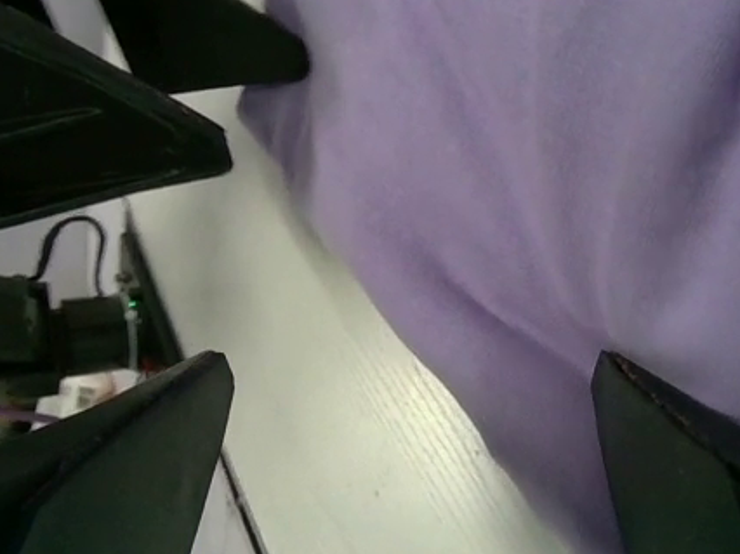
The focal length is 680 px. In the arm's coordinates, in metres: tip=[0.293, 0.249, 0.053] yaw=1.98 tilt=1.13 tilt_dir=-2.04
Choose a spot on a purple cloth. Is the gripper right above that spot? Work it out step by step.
Purple cloth: pixel (621, 108)
Spot straight below the gripper: (531, 351)
Offset right in the picture ≈ 0.032 m
Offset up in the picture ≈ 0.055 m
Picture right, in the arm's axes = (cos(yaw), sin(yaw)) = (cos(1.98), sin(1.98)) = (-0.398, 0.917)
Picture up, in the arm's axes = (-sin(yaw), cos(yaw)) = (-0.917, -0.398)
Move = offset right · picture right + offset up · picture up = 0.032 · (-0.398, 0.917) + 0.055 · (-0.917, -0.398) = (-0.063, 0.007) m
Goal = tip + move = (0.293, 0.249) + (-0.063, 0.007) = (0.230, 0.256) m
Length of the move = √((-0.063)² + 0.007²) = 0.063 m
Lined up (within 0.02 m)? 0.063 ≥ 0.02, so no
